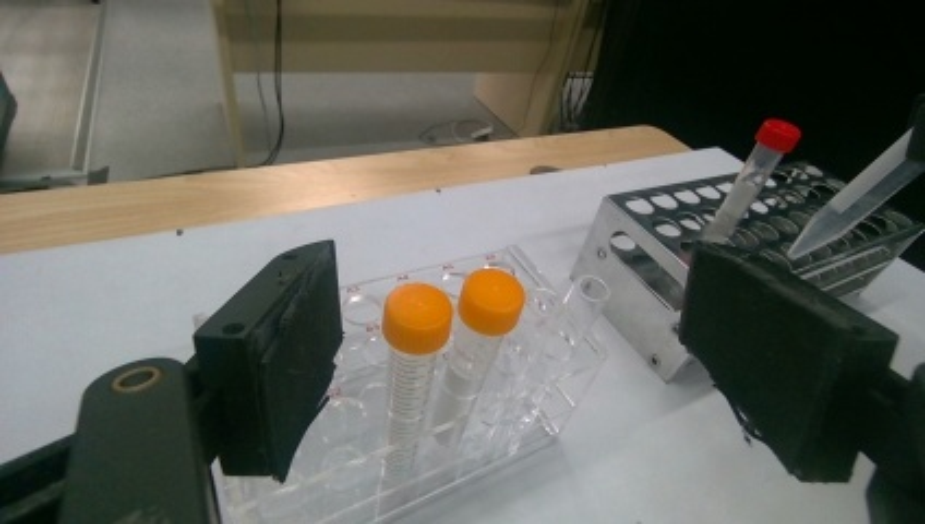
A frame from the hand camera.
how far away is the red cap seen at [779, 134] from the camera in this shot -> 277 mm
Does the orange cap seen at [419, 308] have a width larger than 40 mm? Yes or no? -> no
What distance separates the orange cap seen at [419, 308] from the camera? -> 140 mm
